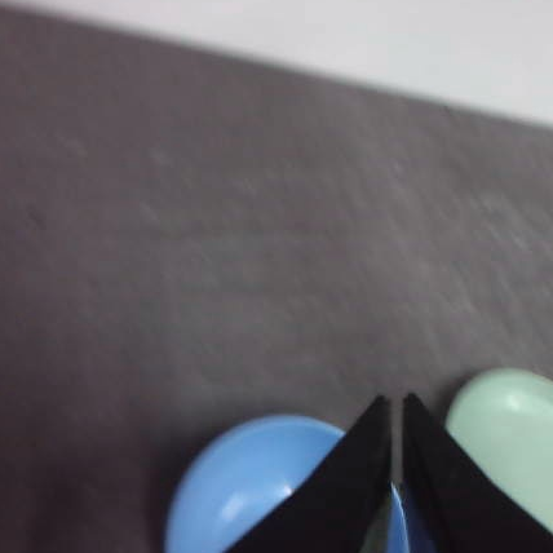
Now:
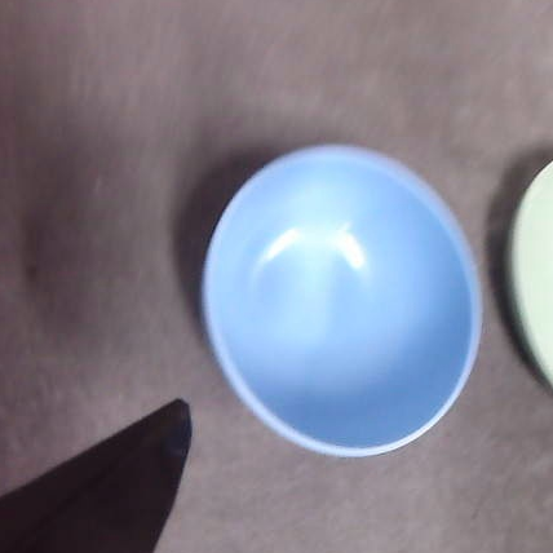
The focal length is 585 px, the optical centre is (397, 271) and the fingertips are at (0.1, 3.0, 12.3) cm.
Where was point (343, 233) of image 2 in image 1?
[287, 489]
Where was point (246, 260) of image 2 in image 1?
[204, 527]
